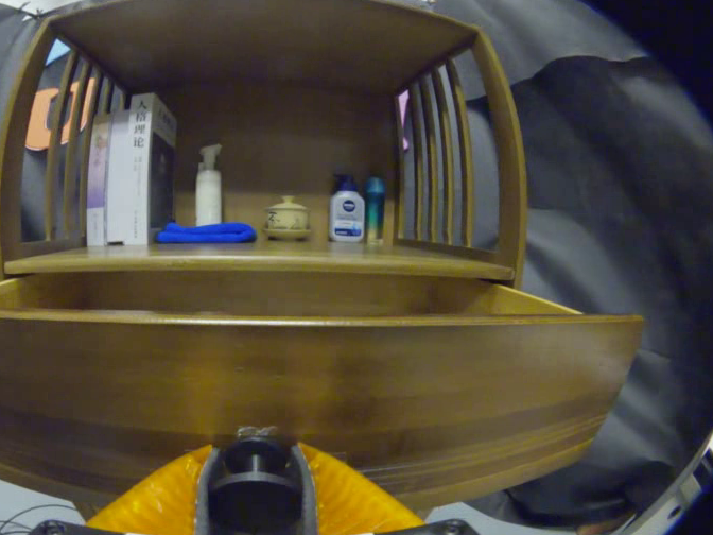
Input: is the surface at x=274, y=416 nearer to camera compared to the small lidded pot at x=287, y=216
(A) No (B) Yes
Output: B
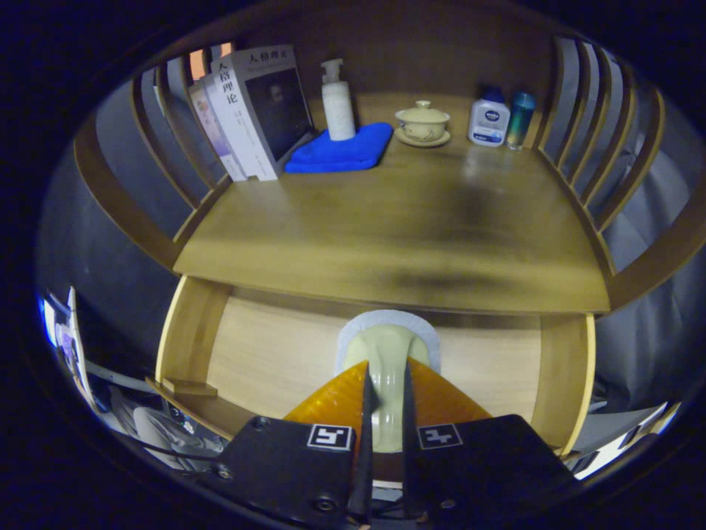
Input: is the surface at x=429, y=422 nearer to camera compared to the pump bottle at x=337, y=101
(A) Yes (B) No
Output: A
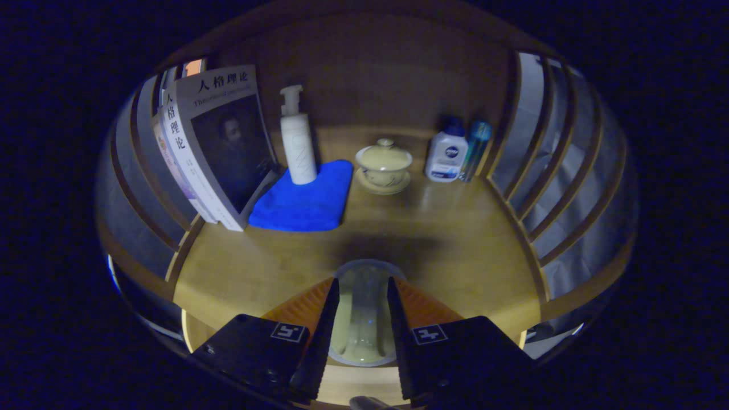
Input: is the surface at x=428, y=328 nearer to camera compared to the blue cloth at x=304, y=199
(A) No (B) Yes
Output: B
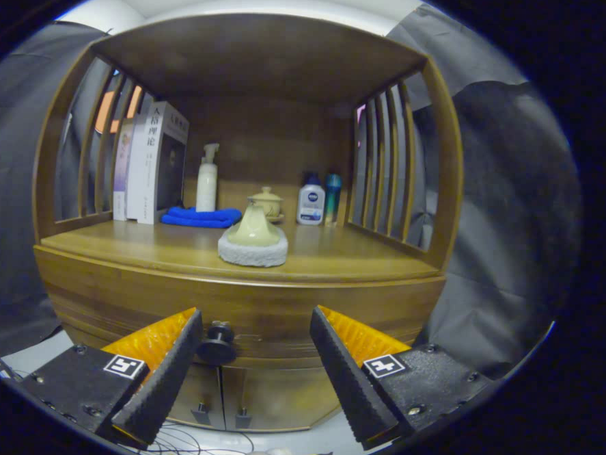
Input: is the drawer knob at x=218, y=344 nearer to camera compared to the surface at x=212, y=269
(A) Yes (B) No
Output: A
